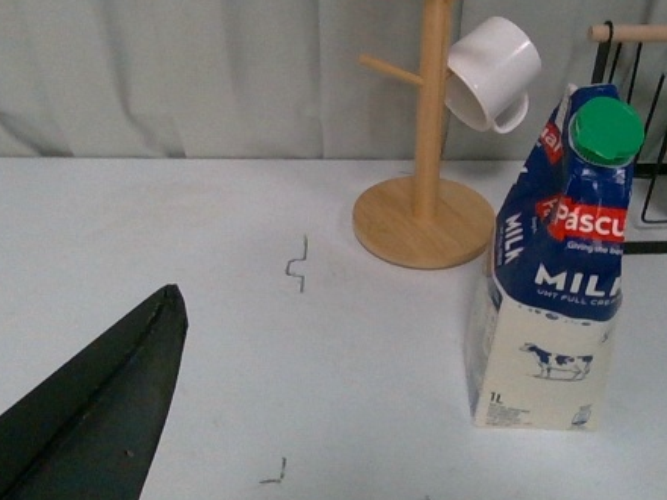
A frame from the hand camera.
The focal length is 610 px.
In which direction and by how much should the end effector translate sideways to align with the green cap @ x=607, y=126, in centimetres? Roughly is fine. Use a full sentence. To line the gripper up with the green cap @ x=607, y=126, it needs to move 10 cm to the right.
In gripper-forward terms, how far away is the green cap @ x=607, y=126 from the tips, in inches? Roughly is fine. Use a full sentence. The fingertips would come level with the green cap @ x=607, y=126 after a forward move of 7 in.
